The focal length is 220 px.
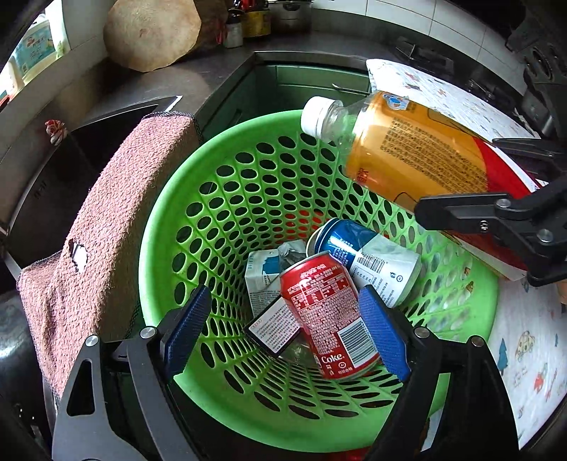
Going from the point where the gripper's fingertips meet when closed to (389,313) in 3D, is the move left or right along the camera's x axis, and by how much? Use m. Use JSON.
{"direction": "right", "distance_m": 0.046}

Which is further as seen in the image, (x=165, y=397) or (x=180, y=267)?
(x=180, y=267)

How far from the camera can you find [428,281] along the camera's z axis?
19.0 centimetres

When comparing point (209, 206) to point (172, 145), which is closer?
point (209, 206)

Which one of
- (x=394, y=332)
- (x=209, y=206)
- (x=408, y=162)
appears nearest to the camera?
(x=394, y=332)

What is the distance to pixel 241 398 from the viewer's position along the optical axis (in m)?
0.091

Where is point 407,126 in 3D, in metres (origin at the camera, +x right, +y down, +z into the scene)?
(0.060, -0.051, 0.087)

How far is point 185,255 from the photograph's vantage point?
155 mm

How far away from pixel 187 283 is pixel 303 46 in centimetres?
64.9

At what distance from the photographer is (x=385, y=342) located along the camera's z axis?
76mm

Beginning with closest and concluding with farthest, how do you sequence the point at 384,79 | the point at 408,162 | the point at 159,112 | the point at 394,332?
1. the point at 394,332
2. the point at 408,162
3. the point at 159,112
4. the point at 384,79

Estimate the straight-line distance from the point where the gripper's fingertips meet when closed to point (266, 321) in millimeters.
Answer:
83

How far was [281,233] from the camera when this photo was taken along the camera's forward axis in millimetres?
323

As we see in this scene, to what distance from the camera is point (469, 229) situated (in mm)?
73

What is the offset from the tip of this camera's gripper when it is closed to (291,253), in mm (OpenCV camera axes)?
(7, -2, 167)

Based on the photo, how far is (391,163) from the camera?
0.318 ft

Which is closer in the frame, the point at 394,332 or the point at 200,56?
the point at 394,332

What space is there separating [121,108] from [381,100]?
474mm

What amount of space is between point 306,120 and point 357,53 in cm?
58.2

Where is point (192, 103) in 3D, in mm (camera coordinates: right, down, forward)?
(-141, -190, 271)

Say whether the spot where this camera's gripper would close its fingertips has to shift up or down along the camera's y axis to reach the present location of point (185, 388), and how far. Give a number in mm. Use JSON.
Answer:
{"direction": "down", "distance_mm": 45}

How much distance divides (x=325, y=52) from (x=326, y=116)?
0.507 meters

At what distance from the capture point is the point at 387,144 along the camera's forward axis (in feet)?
0.309

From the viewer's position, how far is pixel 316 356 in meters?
0.166

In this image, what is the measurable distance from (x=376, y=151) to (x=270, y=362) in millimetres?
209

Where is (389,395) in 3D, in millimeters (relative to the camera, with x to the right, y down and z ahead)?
(68, 109, 100)

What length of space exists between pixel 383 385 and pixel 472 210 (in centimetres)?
13.5
